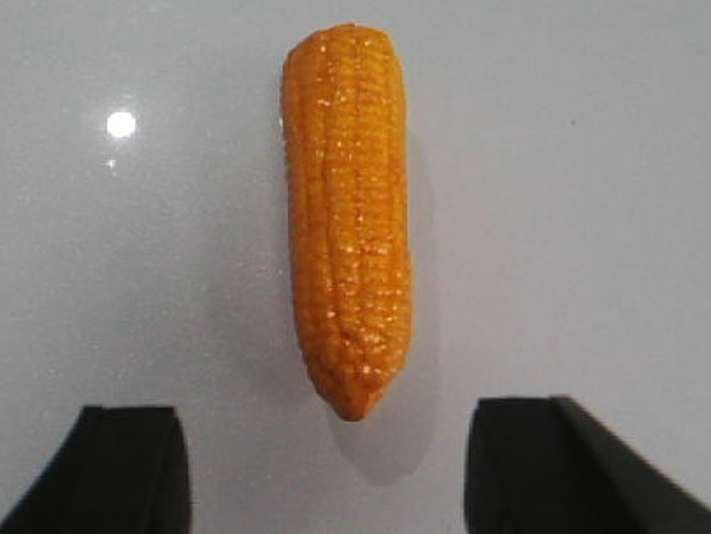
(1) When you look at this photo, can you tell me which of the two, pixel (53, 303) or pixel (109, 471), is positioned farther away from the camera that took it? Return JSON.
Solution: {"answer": "pixel (53, 303)"}
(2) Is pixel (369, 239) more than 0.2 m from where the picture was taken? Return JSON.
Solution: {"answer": true}
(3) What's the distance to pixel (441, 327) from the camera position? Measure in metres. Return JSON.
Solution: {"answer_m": 0.303}
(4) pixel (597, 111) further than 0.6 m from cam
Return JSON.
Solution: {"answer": false}
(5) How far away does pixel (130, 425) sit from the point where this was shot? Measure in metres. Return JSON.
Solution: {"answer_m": 0.104}
